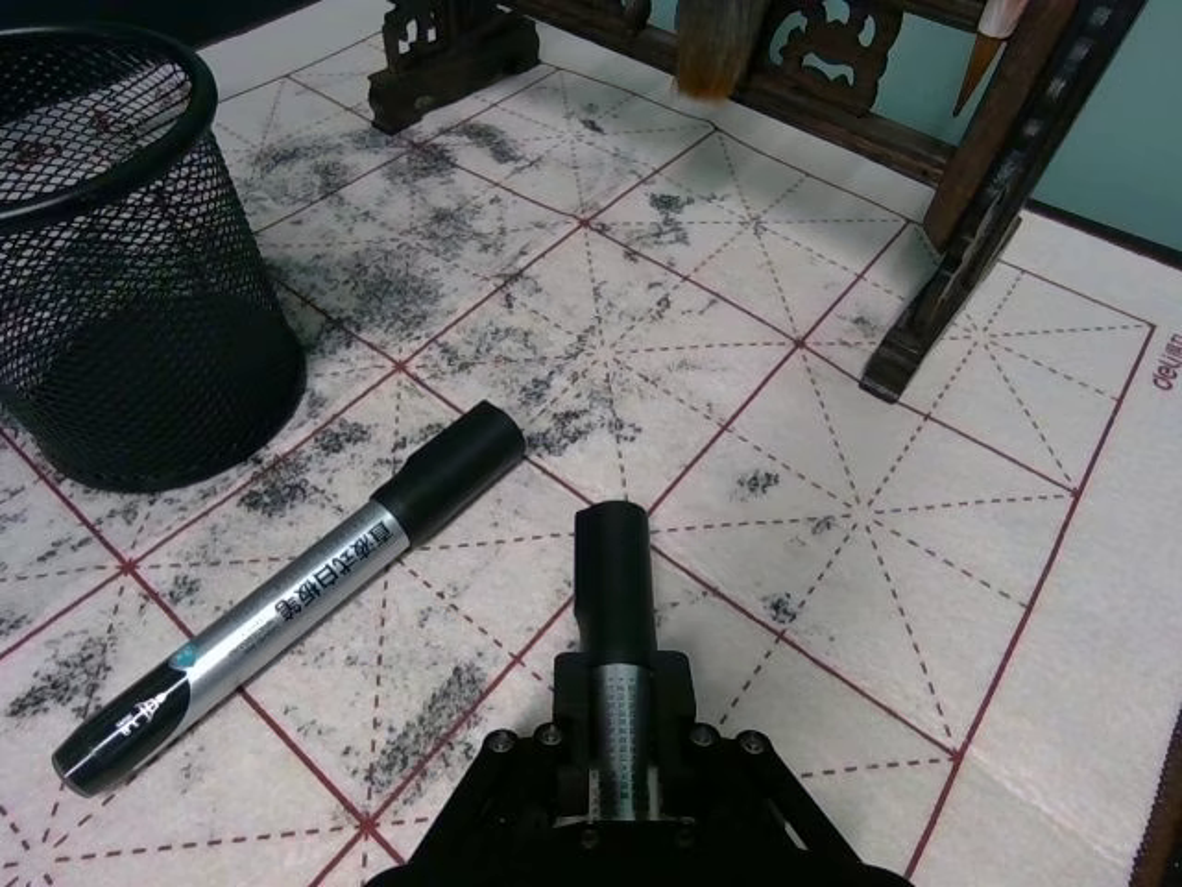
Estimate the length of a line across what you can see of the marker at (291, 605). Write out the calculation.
Physical span ~ 1.6 cm
Opposite edges: (270, 579), (311, 629)
Span in pixels = sqrt((311 - 270)**2 + (629 - 579)**2) = 65 px
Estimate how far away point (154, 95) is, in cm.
20.0
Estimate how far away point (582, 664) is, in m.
0.157
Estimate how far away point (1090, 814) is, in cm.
16.7
